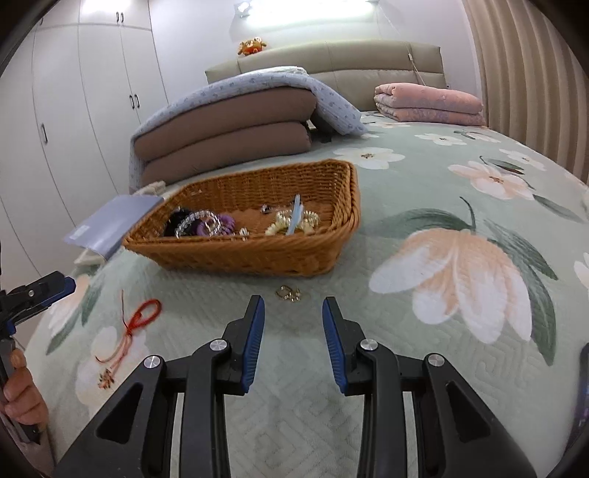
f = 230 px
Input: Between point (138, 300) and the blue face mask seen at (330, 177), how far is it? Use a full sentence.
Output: This image doesn't seem to have a blue face mask in it.
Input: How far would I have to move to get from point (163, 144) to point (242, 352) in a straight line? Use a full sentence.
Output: From point (163, 144) to point (242, 352) it is 30.1 in.
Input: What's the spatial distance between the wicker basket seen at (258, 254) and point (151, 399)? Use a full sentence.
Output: The vector from the wicker basket seen at (258, 254) to point (151, 399) has a length of 5.8 in.
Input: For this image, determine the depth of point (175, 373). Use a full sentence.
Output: The camera is separated from point (175, 373) by 2.6 in.
